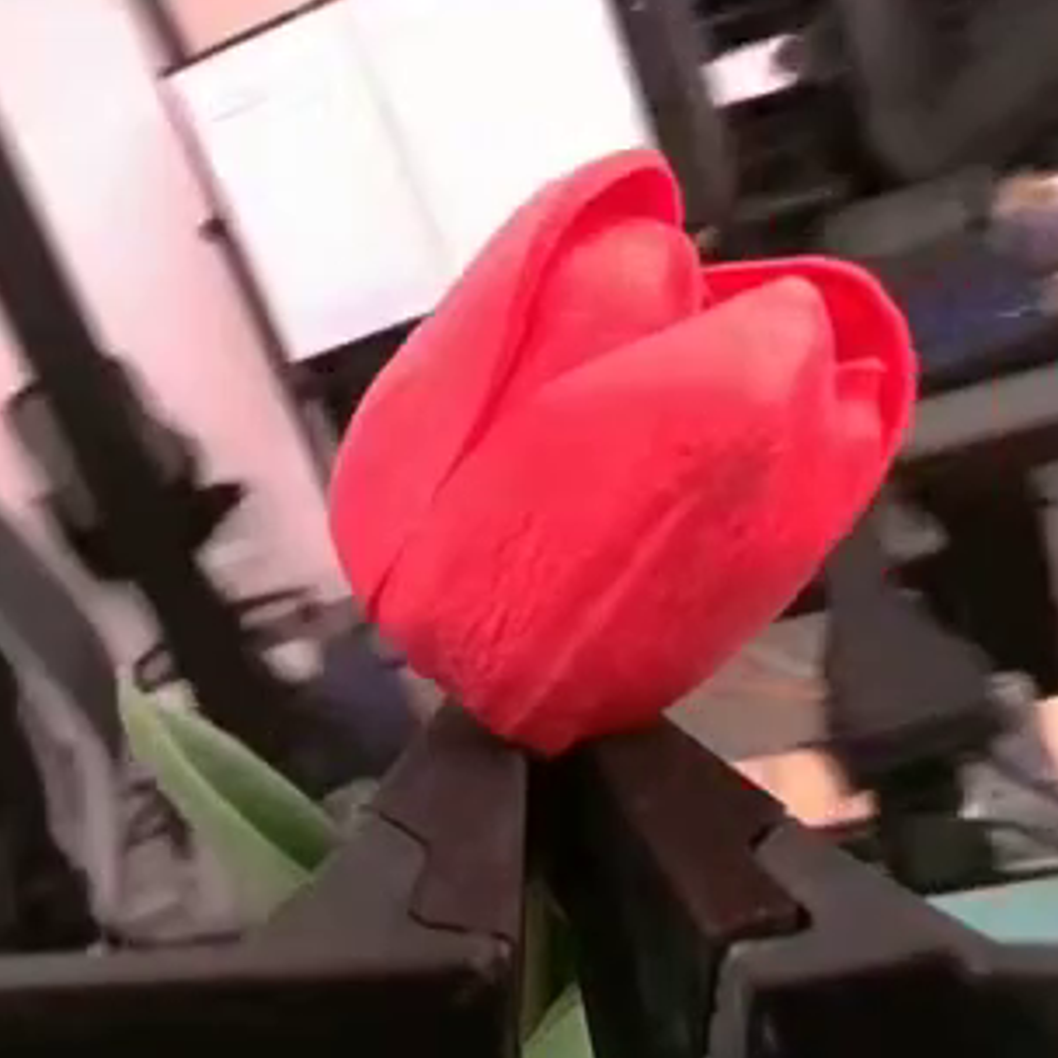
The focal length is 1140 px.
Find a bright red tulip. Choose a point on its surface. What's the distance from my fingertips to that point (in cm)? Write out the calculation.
Where the fingertips would meet: at (566, 719), depth ≈ 10.9 cm
Bright red tulip: at (628, 440), depth ≈ 8.6 cm
Forward = object depth − fingertip depth = 8.6 − 10.9 = -2.3 cm
Right of the fingertips ≈ 0.3 cm
Down from the fingertips ≈ -2.5 cm
Total distance = √(forward² + right² + down²) = √((-2.3)² + 0.3² + (-2.5)²) = 3.4 cm
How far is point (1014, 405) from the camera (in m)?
0.883
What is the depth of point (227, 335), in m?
3.451
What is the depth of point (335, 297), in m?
3.319
